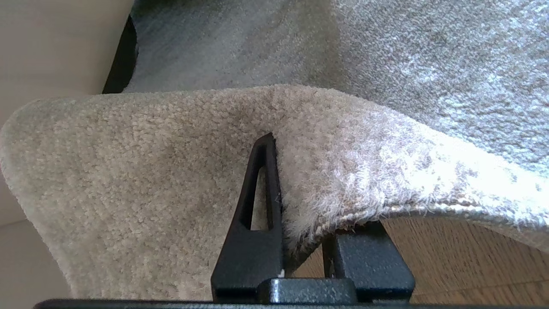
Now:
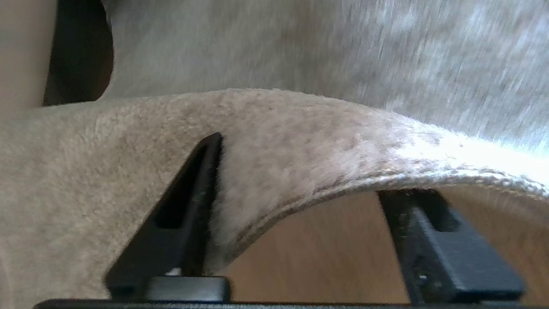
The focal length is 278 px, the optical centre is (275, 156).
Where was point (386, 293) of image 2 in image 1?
out of view
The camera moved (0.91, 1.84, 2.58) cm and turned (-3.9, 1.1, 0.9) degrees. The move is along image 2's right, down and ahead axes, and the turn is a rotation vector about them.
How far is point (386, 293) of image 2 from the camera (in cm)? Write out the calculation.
Same point in image 1: out of view, so can't triangulate
Depth by eye ≈ 24.6 cm
